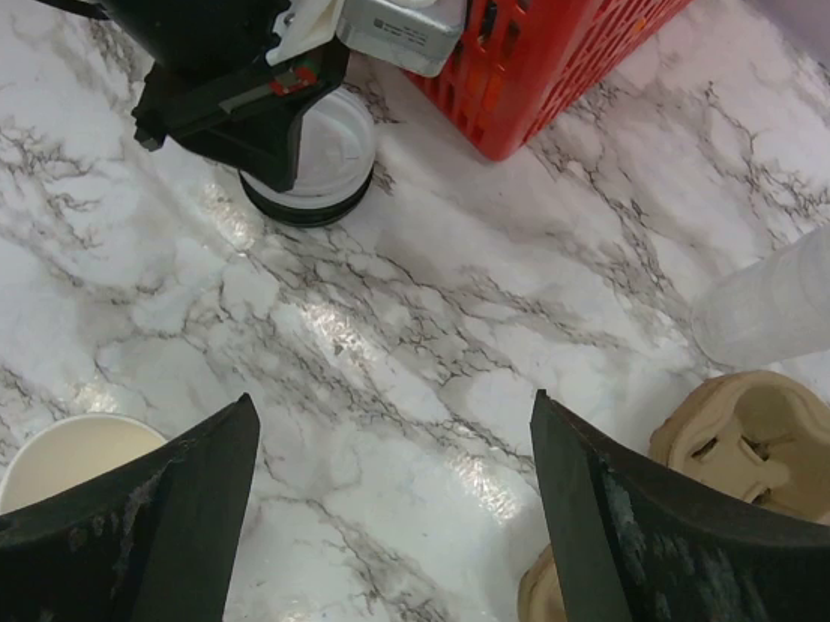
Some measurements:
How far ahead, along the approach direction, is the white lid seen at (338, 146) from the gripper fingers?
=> 26.6 cm
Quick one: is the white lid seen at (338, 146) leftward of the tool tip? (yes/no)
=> yes
